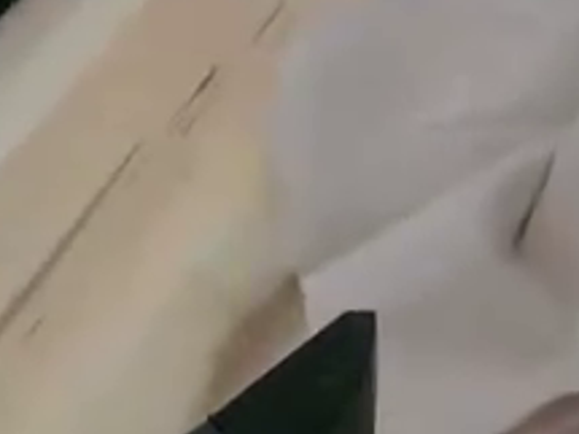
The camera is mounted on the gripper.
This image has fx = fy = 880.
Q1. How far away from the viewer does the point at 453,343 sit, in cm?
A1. 26.7

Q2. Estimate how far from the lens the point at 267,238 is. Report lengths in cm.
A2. 30.0

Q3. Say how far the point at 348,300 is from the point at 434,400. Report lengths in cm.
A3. 4.2

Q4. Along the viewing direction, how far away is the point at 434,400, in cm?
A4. 26.1

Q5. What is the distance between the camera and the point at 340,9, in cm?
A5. 33.5

